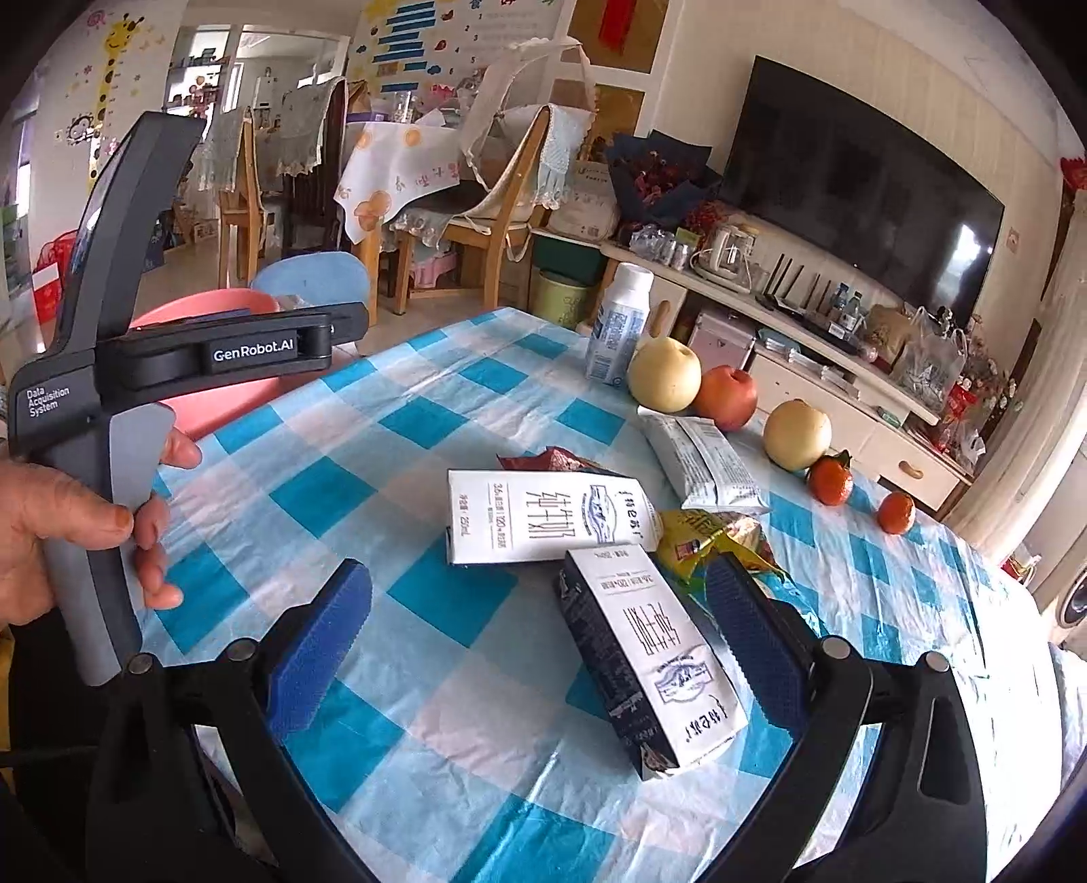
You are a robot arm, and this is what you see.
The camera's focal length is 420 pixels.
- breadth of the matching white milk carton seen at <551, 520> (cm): 5.3
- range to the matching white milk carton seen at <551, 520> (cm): 23.8
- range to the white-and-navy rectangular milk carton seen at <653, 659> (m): 0.177
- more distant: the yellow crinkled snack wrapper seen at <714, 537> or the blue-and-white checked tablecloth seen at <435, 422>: blue-and-white checked tablecloth
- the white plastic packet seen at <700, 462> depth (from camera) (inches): 13.5
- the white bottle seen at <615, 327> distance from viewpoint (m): 0.425
